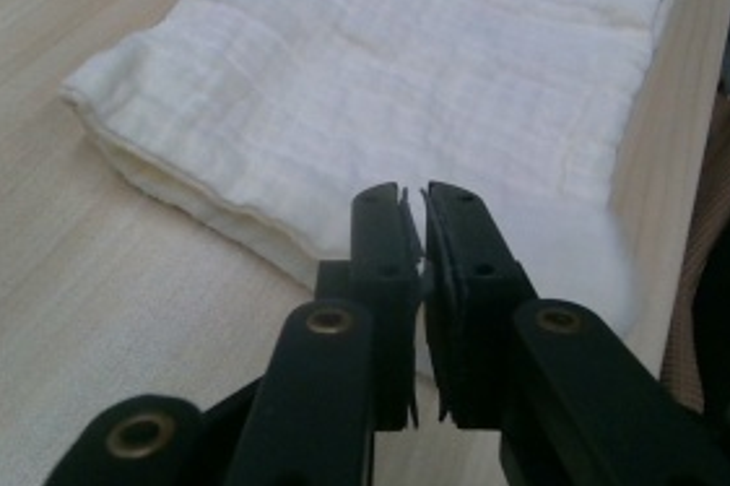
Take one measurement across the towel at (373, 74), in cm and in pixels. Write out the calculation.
Actual span ~ 16.7 cm
Endpoints: (118, 44), (629, 104)
Apparent span = sqrt((629 - 118)**2 + (104 - 44)**2) = 515 px
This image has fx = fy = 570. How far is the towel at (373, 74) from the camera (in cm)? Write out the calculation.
Depth = focal length * actual span / apparent span = 570 * 16.7 / 515 = 18.5 cm
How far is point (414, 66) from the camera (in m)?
0.188
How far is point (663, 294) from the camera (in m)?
0.165
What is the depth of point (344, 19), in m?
0.192
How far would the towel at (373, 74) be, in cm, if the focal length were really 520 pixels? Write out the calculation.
Depth = focal length * actual span / apparent span = 520 * 16.7 / 515 = 16.9 cm
